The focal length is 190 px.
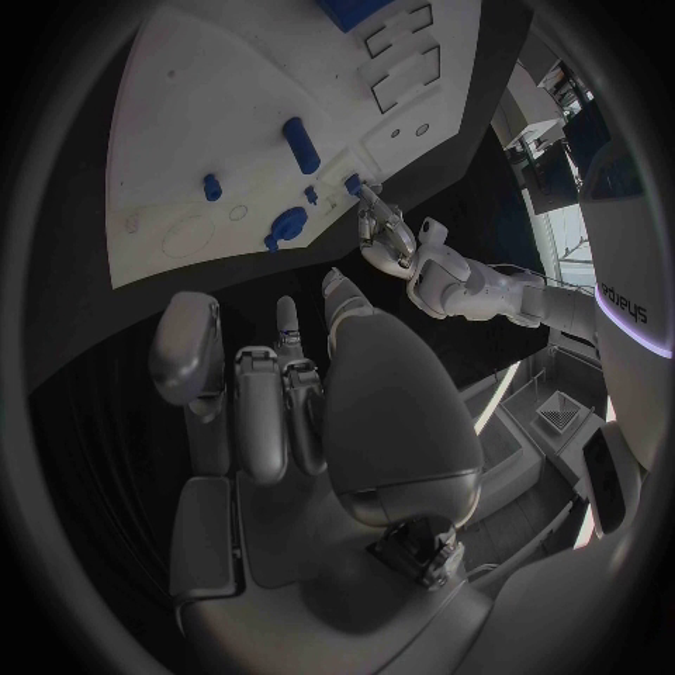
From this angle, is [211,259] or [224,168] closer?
[224,168]

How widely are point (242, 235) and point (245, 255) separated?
0.069 meters

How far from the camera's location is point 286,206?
9.54 inches

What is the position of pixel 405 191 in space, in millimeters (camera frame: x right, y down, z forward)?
(197, -315, 432)

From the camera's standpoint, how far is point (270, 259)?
1.306 feet

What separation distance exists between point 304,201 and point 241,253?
0.126 metres

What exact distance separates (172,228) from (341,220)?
0.352 metres

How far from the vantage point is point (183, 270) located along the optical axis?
0.214 metres

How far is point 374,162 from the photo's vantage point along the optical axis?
0.235 metres

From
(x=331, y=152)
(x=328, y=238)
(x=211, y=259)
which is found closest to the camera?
(x=331, y=152)

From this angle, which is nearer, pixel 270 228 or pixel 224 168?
pixel 224 168

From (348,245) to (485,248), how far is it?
1123mm

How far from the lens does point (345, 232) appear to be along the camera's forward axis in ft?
1.716

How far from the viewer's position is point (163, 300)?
0.760 feet

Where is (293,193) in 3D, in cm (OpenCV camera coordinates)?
(-5.3, -15.5, 22.3)

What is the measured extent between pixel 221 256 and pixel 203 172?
0.166 metres

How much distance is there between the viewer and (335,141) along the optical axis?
0.548ft

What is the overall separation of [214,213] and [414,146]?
0.983 feet

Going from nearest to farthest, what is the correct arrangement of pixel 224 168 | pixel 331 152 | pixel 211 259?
pixel 224 168
pixel 331 152
pixel 211 259

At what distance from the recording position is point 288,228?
276 mm

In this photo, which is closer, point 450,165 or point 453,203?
point 450,165

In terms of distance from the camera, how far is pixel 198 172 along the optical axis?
0.099 meters

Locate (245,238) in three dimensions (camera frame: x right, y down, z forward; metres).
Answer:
(-0.132, -0.120, 0.253)
